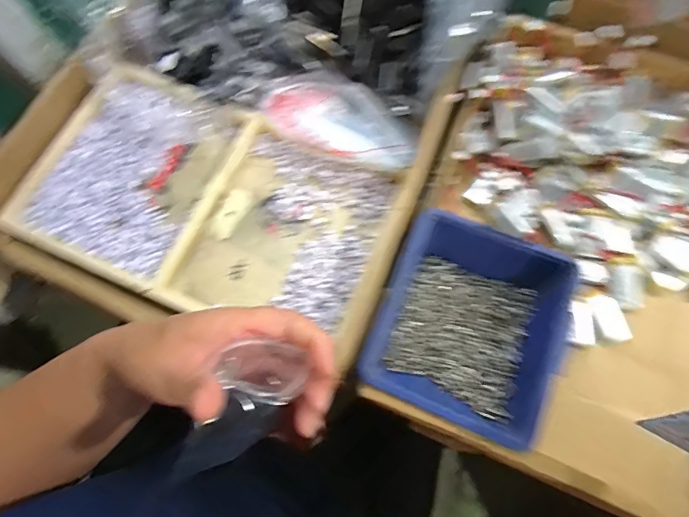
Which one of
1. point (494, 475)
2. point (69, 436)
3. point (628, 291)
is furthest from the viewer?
point (494, 475)

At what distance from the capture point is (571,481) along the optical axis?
0.268m

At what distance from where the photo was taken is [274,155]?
0.390 meters

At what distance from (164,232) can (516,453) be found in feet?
1.080

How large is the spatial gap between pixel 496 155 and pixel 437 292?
14.5 cm

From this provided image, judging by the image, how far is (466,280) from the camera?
1.123 ft

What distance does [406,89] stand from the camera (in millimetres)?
371

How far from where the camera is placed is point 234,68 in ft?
1.215

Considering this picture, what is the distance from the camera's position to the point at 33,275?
1.057 ft

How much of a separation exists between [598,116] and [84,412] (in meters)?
0.465

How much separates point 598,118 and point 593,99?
1.8 centimetres

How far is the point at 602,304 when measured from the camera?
34.6cm

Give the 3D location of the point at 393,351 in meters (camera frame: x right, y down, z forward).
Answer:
(0.037, 0.072, 0.317)

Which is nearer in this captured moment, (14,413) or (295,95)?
(14,413)

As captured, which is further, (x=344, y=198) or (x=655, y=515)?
(x=344, y=198)

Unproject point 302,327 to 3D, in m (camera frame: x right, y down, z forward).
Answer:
(-0.023, 0.038, 0.220)

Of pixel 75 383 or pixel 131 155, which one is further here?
pixel 131 155

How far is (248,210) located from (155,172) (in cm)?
10.1

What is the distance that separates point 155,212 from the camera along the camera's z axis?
0.370 m

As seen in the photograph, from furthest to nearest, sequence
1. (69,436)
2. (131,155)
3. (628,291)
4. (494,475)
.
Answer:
(494,475), (131,155), (628,291), (69,436)

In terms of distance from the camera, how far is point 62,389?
0.243 metres

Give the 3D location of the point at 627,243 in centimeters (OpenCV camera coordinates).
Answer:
(24.5, -1.3, 36.5)

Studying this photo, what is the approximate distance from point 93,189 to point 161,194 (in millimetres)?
63
